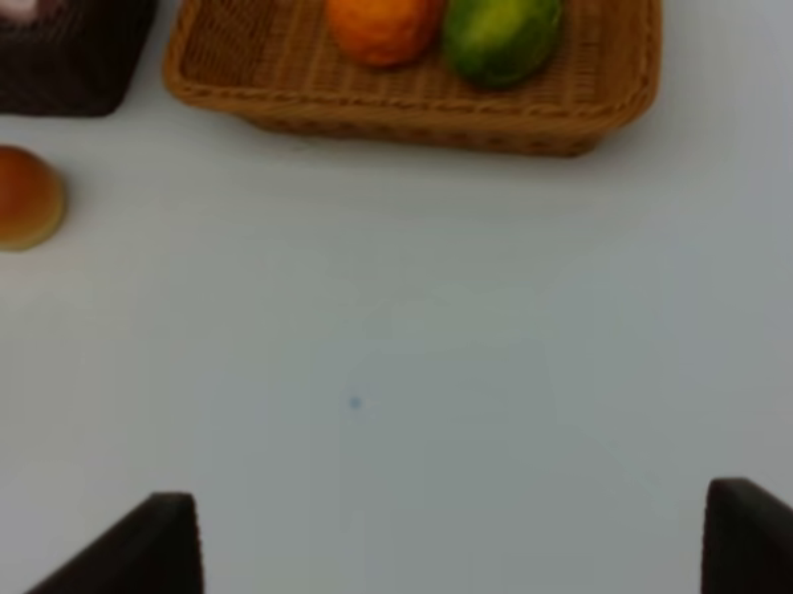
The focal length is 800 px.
### what in-plane offset gets the end effector aligned with the tan basket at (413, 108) in the wrist cam view
Tell me briefly.
Just 0.3 inches left and 0.6 inches up.

### if the hand moves 9 inches straight ahead, does it still fall short of the tan basket
Answer yes or no.
Yes.

